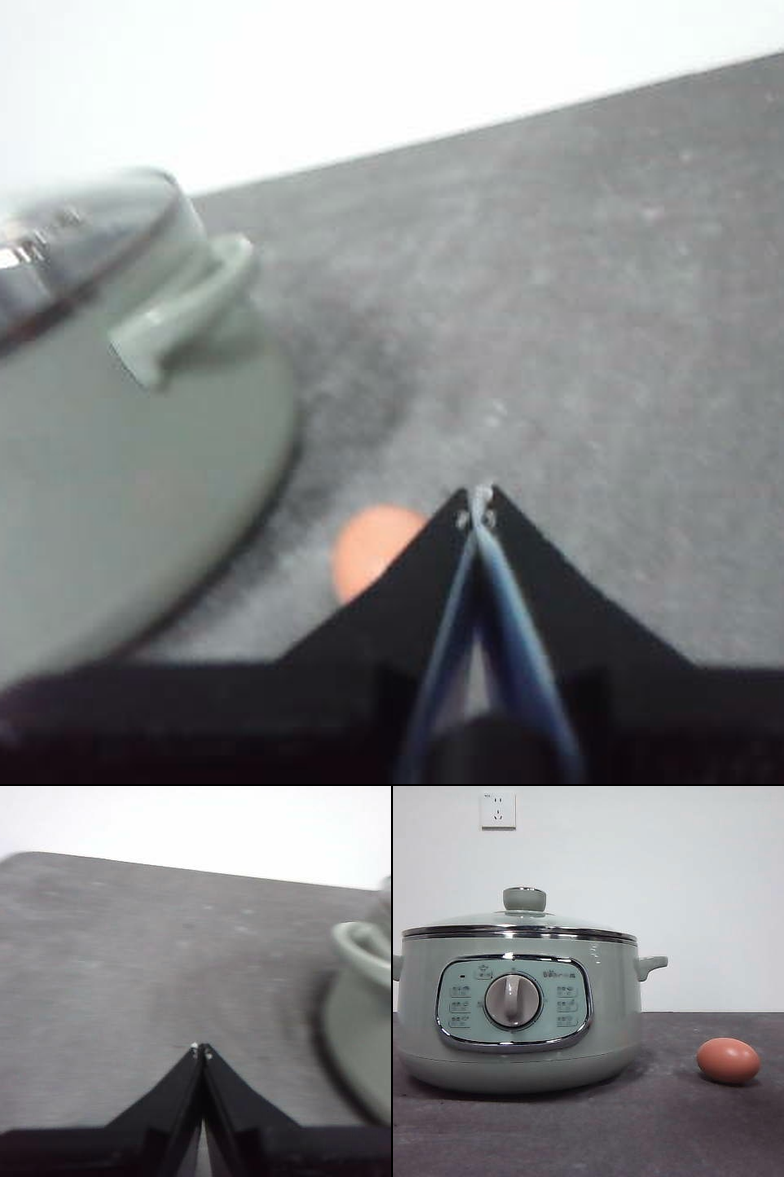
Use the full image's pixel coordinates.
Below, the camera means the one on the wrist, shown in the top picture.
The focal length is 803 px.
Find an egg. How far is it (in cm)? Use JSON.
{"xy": [377, 549], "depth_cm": 28.3}
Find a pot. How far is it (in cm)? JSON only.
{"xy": [74, 429], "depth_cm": 28.3}
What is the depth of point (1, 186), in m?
1.006
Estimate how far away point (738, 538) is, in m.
0.281
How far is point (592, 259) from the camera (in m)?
0.491
